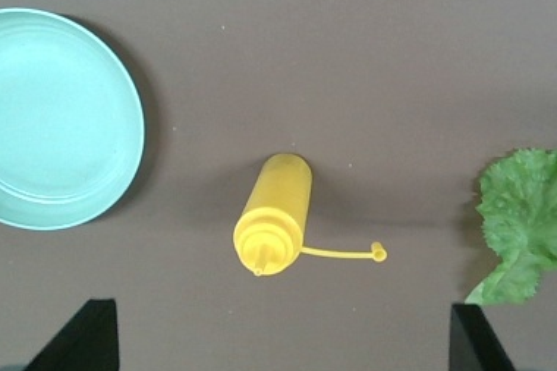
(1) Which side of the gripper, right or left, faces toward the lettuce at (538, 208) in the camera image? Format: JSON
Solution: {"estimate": "right"}
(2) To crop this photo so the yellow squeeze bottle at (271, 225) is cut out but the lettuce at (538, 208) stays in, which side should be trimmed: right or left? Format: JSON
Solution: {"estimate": "left"}
